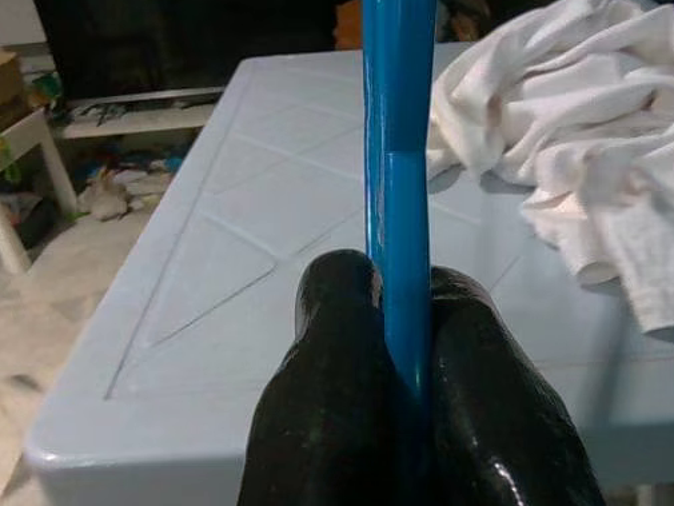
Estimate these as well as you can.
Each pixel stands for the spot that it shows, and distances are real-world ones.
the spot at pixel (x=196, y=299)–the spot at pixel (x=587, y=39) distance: 28 centimetres
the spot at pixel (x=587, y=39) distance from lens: 33 centimetres
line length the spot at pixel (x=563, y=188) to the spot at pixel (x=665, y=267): 9 centimetres
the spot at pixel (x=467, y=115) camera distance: 36 centimetres
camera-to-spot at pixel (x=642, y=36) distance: 32 centimetres
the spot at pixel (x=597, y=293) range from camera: 27 centimetres
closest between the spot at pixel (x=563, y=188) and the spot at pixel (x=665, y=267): the spot at pixel (x=665, y=267)
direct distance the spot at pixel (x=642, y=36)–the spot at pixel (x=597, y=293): 17 centimetres
